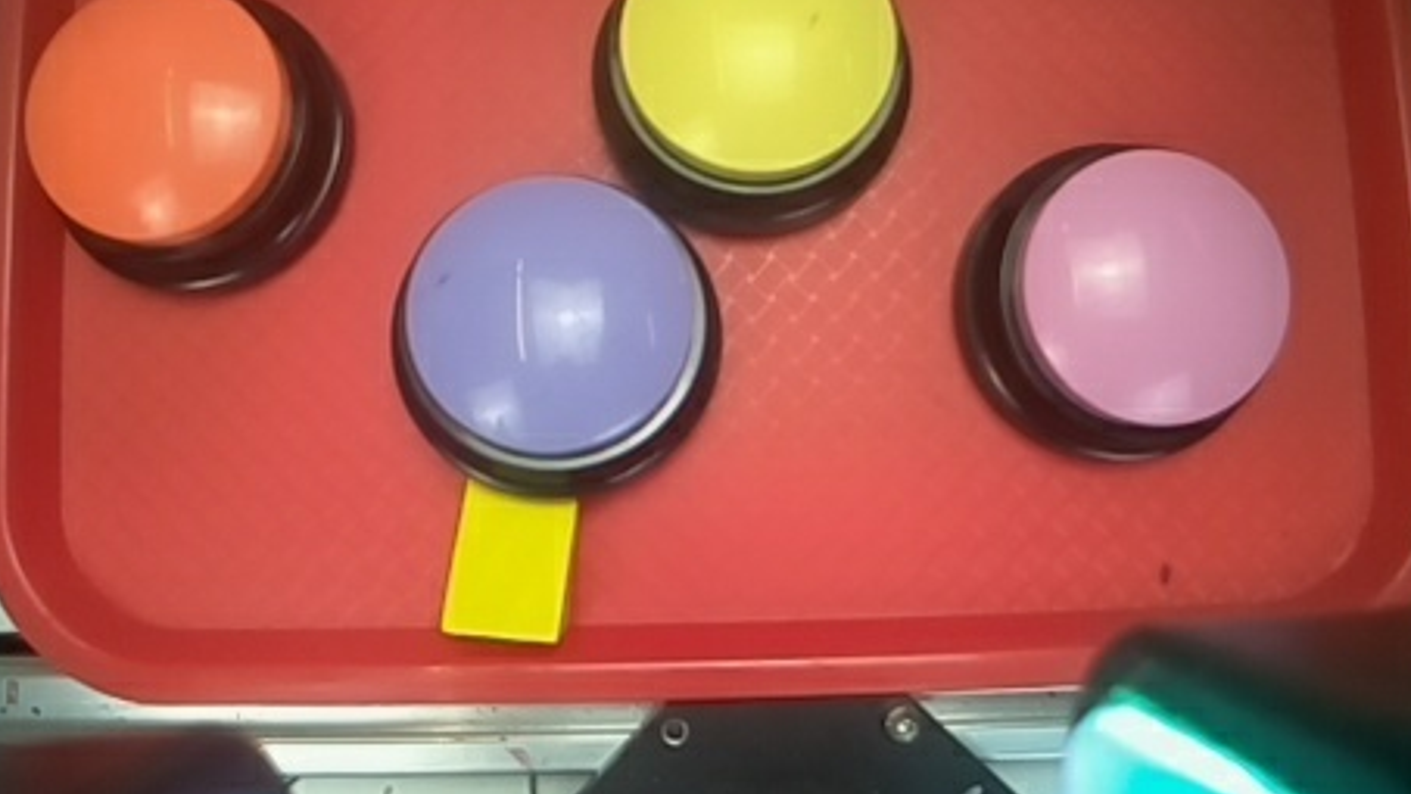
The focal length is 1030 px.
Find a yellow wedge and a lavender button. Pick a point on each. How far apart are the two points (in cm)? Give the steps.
Yellow wedge: pixel (512, 568), depth ≈ 26.8 cm
Lavender button: pixel (549, 322), depth ≈ 25.2 cm
Offset across the image ≈ 6.4 cm
Depth offset = 26.8 − 25.2 = 1.6 cm
Total distance = √(offset across the image² + depth offset²) = √(6.4² + 1.6²) = 6.6 cm
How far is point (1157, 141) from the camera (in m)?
0.297
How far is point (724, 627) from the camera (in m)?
0.284
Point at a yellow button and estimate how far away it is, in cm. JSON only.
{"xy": [758, 48], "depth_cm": 25.8}
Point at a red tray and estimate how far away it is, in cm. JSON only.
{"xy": [73, 534], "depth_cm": 28.0}
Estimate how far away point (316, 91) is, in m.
0.273
